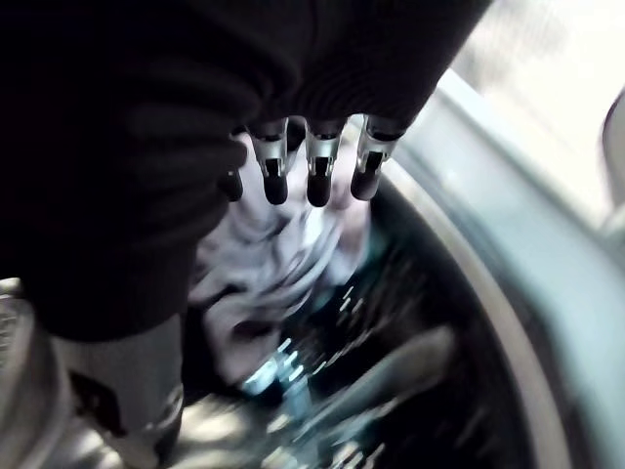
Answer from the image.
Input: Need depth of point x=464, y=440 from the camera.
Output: Roughly 5 inches.
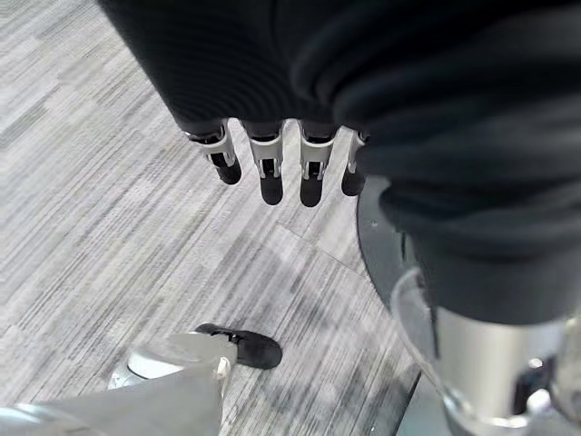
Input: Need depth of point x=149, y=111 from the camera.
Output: Roughly 26 inches.
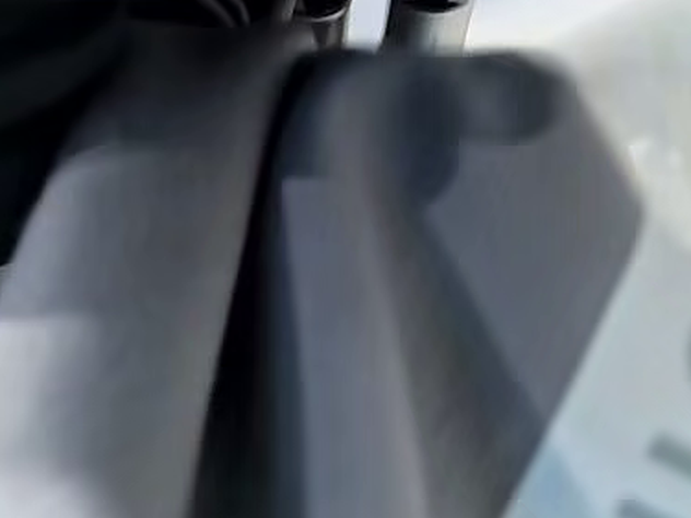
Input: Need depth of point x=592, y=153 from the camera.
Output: Roughly 4 inches.
